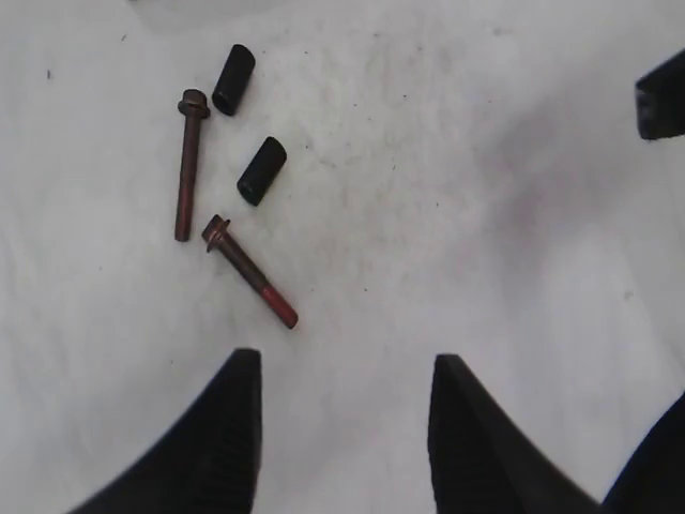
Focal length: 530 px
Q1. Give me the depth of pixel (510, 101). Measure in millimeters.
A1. 380 millimeters

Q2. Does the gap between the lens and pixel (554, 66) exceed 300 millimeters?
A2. yes

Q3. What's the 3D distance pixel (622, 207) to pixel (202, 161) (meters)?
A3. 0.300 meters

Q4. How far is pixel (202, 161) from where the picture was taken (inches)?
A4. 11.6 inches

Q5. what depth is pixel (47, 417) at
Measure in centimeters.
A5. 24.9 centimeters

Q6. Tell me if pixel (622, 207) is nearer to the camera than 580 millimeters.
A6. yes

